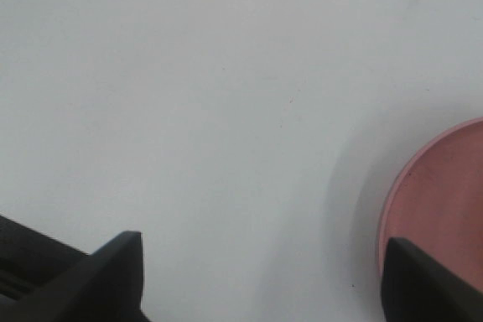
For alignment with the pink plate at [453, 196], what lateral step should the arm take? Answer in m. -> Right by 0.140m.
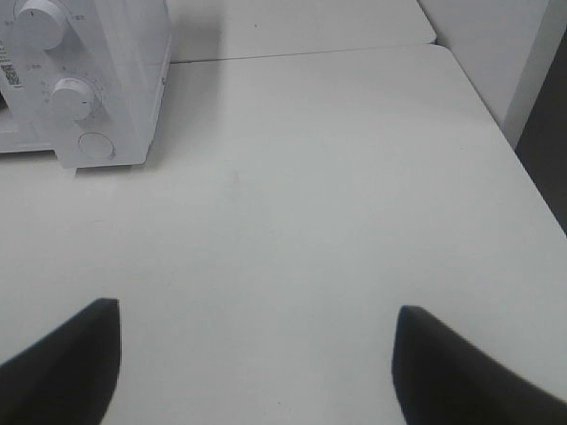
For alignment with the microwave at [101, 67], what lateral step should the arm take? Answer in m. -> Left by 0.142m.
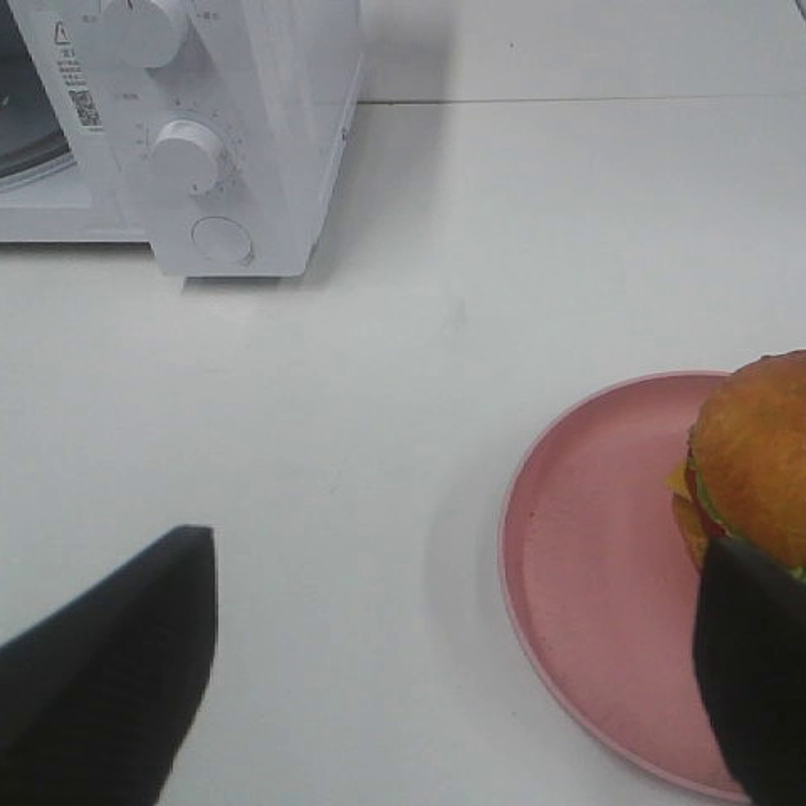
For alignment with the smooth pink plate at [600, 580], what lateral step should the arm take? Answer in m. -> Right by 0.066m.
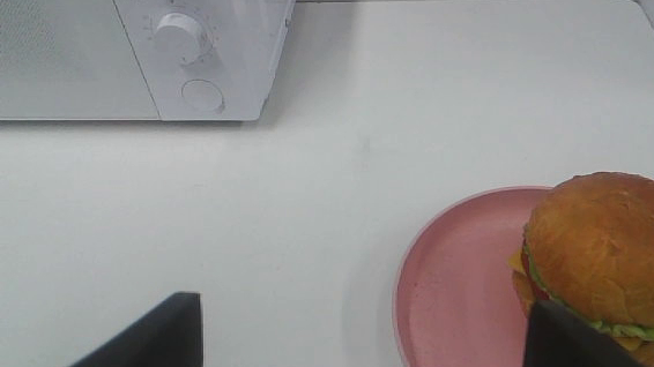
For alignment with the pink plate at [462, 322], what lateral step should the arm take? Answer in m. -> Right by 0.067m.
